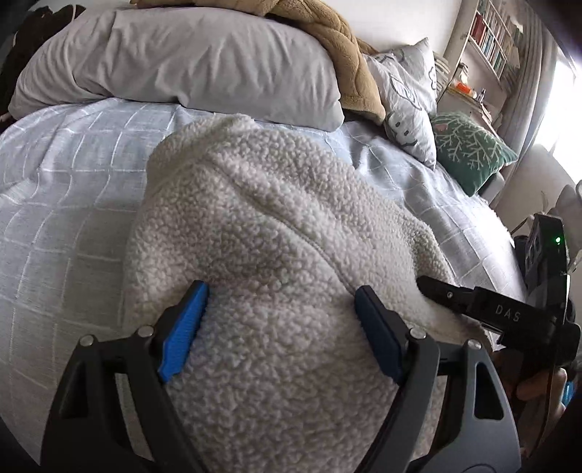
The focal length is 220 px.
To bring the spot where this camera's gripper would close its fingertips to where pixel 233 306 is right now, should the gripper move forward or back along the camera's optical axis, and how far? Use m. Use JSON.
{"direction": "back", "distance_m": 0.031}

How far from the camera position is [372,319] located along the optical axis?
88 mm

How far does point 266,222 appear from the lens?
0.115 metres

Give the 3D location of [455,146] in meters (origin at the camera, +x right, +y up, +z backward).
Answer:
(0.594, 0.297, -0.555)

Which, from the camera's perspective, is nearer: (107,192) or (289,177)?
(289,177)

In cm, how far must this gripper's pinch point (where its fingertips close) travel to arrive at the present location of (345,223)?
5.5

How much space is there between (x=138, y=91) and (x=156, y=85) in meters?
0.039

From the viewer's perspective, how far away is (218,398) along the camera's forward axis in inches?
2.78

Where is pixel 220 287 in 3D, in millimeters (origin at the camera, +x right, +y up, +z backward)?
(-31, -28, -106)

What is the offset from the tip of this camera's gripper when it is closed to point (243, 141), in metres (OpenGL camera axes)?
(-0.025, 0.093, -0.003)

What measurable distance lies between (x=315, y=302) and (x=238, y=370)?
1.89 inches

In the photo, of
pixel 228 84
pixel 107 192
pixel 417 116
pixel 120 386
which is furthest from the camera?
pixel 417 116

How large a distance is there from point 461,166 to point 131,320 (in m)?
0.841

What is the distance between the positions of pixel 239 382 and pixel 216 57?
44.6 centimetres

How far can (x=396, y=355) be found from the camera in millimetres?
65

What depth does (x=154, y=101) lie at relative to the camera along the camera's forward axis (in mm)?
309

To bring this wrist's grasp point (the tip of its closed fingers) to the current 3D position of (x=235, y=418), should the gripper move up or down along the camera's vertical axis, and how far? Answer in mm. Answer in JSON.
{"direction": "down", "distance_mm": 42}

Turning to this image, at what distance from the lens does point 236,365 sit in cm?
8.2

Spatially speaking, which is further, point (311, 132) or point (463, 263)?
point (311, 132)

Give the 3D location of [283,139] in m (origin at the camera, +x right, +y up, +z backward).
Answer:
(0.000, 0.061, -0.137)

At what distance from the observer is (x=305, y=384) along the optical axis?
81 millimetres

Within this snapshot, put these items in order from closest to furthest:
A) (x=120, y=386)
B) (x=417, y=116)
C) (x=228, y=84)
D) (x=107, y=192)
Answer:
(x=120, y=386), (x=107, y=192), (x=228, y=84), (x=417, y=116)

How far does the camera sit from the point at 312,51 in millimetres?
340

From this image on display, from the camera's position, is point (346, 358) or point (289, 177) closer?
point (346, 358)

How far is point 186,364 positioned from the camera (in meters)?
0.077

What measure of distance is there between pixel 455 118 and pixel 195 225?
0.978 meters

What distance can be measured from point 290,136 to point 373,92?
0.403m
